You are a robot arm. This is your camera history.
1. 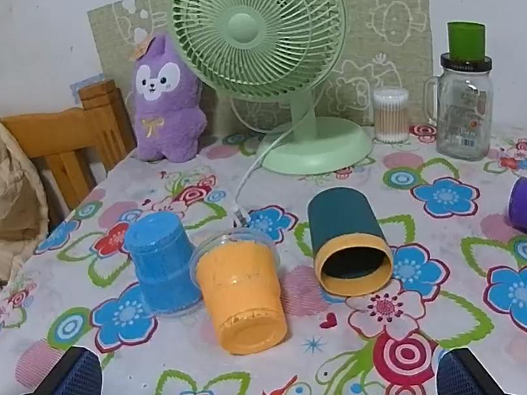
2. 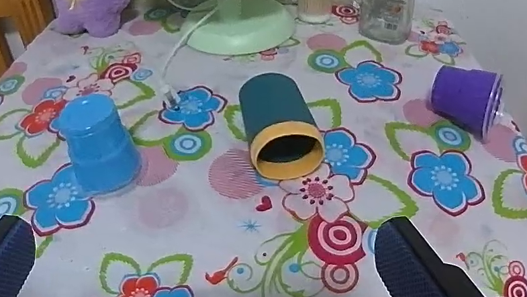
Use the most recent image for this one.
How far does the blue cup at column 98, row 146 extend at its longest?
9.3 cm.
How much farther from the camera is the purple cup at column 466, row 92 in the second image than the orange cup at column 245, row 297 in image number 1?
7.4 cm.
